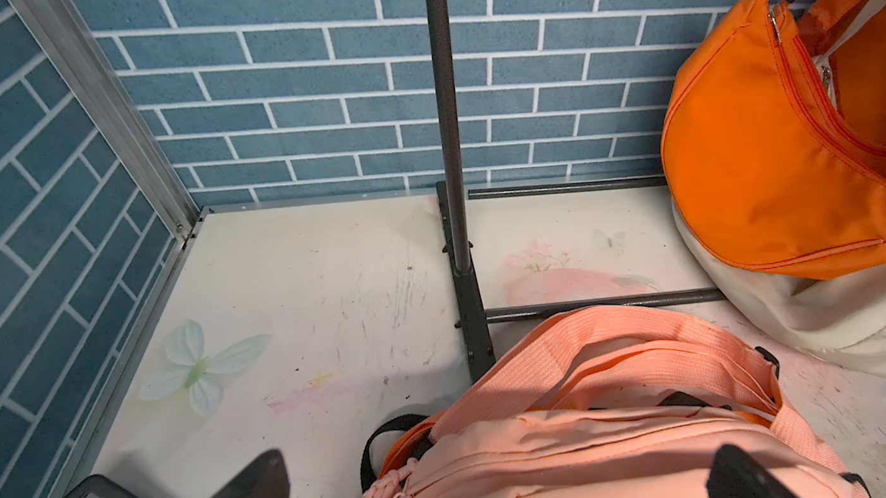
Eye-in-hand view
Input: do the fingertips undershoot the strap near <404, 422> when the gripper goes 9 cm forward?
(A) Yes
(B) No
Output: A
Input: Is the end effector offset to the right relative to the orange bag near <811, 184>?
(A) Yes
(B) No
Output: B
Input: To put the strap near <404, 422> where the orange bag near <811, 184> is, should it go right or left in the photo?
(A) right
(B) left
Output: A
